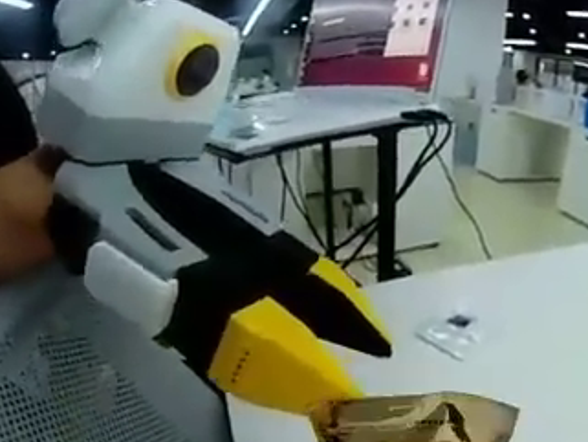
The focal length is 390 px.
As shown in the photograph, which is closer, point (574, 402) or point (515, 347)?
point (574, 402)

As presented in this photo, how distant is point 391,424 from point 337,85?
0.57m

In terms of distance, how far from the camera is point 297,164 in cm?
180.4

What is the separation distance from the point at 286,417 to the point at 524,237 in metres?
2.46

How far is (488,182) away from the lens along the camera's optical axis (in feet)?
10.88

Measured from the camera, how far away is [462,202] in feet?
9.30

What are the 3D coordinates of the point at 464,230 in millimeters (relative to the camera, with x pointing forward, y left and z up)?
(2359, -1100, -40)

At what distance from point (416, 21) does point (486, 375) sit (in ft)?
1.40

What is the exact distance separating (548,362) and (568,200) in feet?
9.66

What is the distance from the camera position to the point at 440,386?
26.7 centimetres

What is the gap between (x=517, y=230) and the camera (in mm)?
2325

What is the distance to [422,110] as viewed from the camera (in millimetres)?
412

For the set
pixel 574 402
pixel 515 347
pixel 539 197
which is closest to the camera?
pixel 574 402

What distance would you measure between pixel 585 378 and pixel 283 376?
294 millimetres

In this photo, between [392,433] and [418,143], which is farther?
[418,143]

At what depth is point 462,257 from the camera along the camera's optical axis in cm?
201.7

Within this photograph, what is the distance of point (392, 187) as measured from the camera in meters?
0.68

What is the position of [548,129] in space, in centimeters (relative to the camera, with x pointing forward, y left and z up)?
(311.3, -235.3, 101.3)

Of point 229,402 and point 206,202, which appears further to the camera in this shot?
point 229,402

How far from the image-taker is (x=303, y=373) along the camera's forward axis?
0.10 m

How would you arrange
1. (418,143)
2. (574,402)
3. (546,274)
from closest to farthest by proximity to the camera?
(574,402) → (546,274) → (418,143)

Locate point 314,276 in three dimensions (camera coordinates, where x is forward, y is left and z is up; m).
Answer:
(0.143, -0.007, -0.020)

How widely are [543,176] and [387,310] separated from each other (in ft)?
12.56
